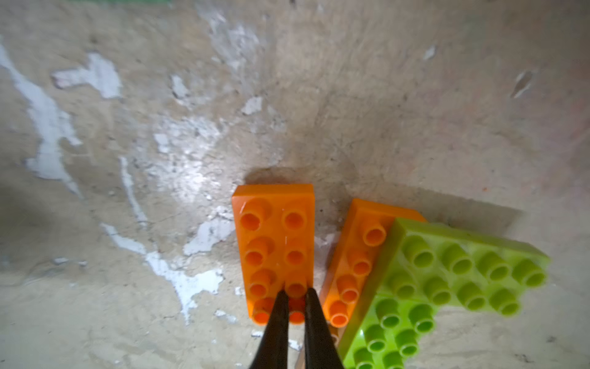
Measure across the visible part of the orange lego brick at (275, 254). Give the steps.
Real size ≈ 3.0 cm
Edge pixels: (240, 255), (313, 254)
Size in pixels = √((313 − 240)² + (255 − 254)²) = 73 px
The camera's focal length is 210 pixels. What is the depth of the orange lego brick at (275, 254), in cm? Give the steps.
Distance = focal length × real size ÷ size in pixels = 210 × 3.0 ÷ 73 = 8.6 cm
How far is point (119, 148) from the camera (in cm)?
8.4
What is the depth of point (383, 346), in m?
0.097
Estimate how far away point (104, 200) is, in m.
0.093
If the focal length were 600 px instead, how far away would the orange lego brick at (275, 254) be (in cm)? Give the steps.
Distance = focal length × real size ÷ size in pixels = 600 × 3.0 ÷ 73 = 24.7 cm
